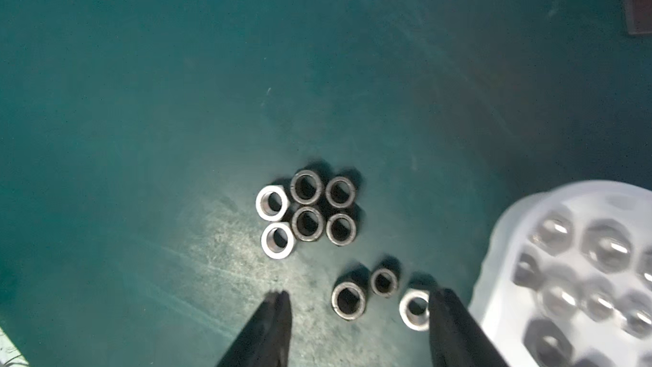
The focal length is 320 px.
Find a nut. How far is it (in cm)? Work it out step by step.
Pixel: (545, 341)
Endpoints: (532, 357), (563, 334)
Size in pixels = sqrt((563 - 532)^2 + (357 - 334)^2) = 39 px
Real size ≈ 2.5 cm
Depth = focal length * real size / size in pixels = 320 * 2.5 / 39 = 20.5 cm
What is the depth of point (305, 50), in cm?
25.3
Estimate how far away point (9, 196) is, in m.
0.27
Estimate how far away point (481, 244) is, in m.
0.22
